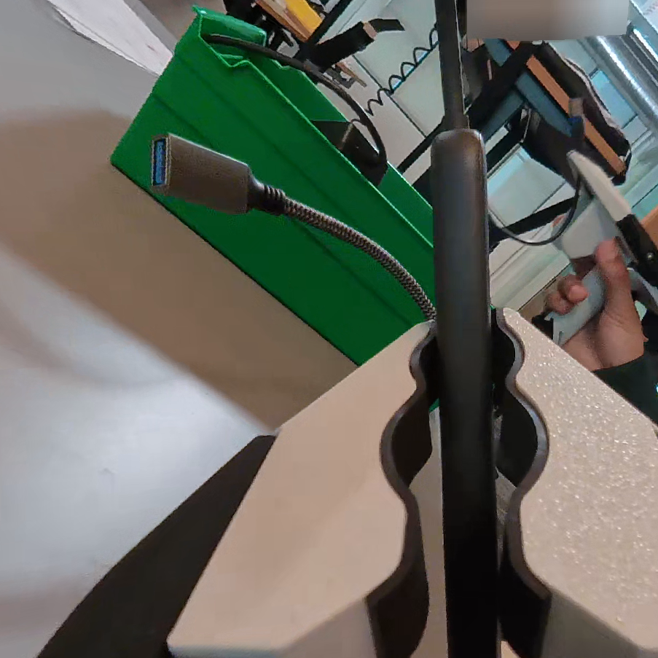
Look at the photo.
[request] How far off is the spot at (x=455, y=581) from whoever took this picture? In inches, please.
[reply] ~4.3 inches
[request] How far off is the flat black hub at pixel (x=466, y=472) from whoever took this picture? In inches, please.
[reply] ~4.4 inches
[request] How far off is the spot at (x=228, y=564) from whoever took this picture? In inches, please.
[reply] ~3.0 inches
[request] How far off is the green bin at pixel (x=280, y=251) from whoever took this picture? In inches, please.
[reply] ~15.9 inches
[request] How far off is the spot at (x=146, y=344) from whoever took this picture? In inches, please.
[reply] ~11.1 inches
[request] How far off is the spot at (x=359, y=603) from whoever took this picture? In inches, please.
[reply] ~2.6 inches
